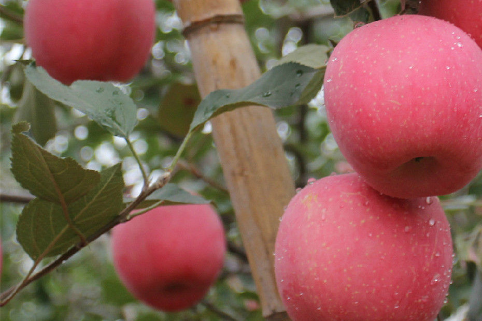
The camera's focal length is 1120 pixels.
<question>What is the maximum extent of the bamboo pole node at pixel 213,22?</question>
<answer>approx. 3 cm</answer>
<question>Tell me the distance from the camera to the bamboo pole node at pixel 213,22.</question>
<answer>approx. 62 cm</answer>
<question>closer one? the apple at pixel 411,105 / the green leaf at pixel 261,91</question>
<answer>the apple</answer>
